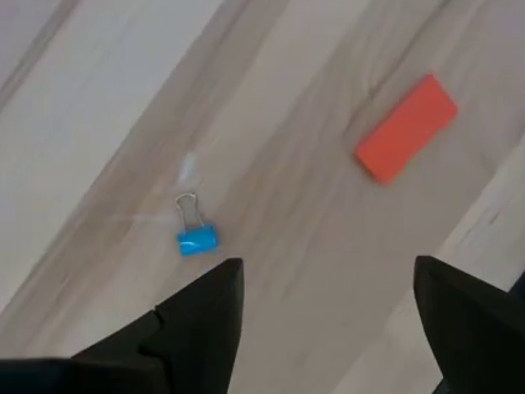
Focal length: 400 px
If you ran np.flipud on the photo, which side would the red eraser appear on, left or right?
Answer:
right
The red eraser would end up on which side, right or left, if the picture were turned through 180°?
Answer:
left
